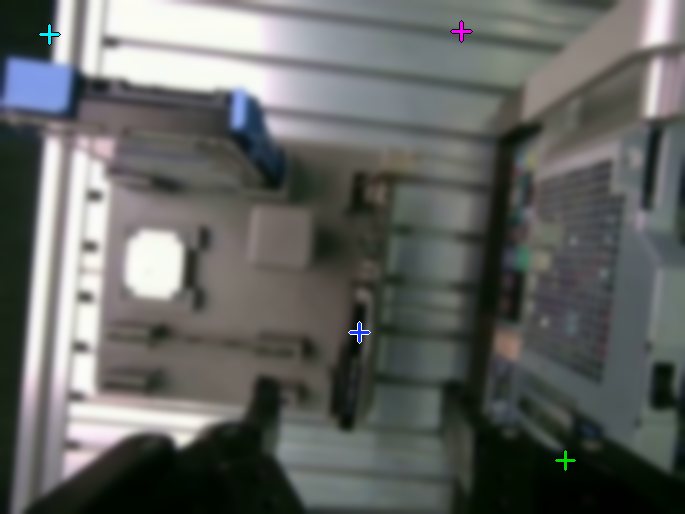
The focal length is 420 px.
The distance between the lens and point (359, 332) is 25.5 cm.
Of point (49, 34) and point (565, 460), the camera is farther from point (49, 34).
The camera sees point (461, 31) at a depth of 33.2 cm.
